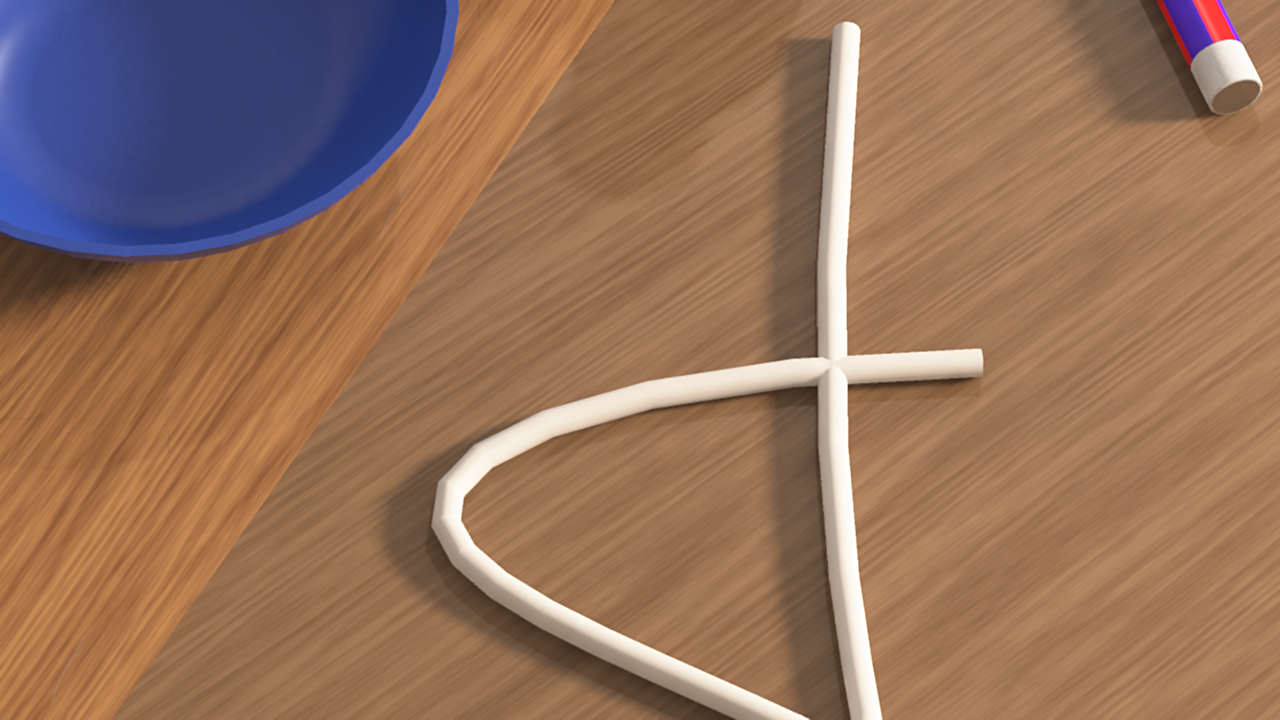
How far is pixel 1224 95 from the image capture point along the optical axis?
3.826ft

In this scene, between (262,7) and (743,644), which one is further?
(262,7)

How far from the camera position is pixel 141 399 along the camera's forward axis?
1119mm

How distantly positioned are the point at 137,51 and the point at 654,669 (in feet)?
0.727

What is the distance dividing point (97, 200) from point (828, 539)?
20.2 cm

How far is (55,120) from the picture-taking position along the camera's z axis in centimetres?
116.0

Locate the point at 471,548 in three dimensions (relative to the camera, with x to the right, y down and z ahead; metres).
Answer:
(-0.039, 0.044, 1.090)

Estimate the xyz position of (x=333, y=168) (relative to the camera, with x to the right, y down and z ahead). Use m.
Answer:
(-0.075, -0.047, 1.140)

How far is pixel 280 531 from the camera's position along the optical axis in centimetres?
109.9

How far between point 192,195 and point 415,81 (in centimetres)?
6.3

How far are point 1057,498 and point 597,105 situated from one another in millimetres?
160

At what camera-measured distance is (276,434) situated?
1.114 m

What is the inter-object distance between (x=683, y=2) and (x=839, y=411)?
13.5 cm

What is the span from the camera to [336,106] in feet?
3.807

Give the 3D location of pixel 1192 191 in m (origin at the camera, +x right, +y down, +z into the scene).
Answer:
(0.138, -0.042, 1.160)

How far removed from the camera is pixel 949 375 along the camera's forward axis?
1.123m

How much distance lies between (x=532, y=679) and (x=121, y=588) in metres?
0.099

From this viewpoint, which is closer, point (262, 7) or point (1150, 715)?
point (1150, 715)

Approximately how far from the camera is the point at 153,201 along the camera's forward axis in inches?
45.15

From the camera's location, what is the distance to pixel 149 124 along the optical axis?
1160 mm
